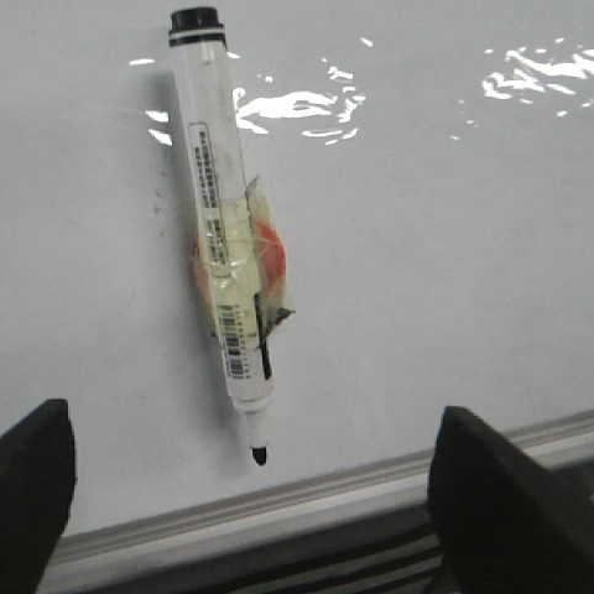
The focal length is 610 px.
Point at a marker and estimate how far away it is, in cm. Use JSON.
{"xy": [197, 37], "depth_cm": 15.7}
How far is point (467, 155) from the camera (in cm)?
21.0
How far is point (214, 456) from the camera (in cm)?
21.1
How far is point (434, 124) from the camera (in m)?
0.206
